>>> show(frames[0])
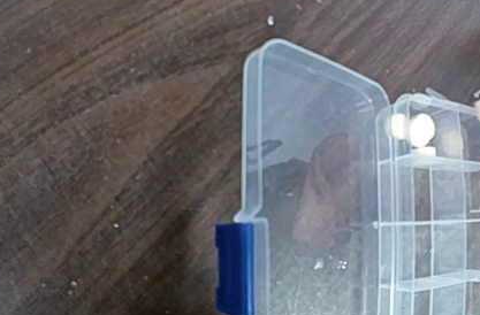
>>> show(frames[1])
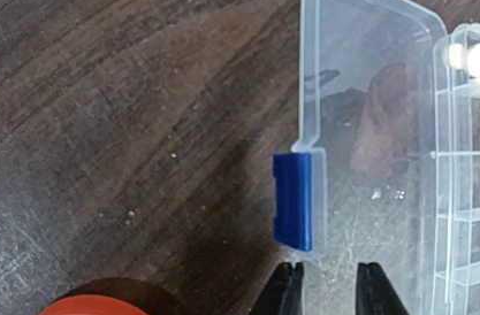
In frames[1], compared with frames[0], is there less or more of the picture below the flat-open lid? More
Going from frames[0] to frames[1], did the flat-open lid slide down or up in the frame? Up
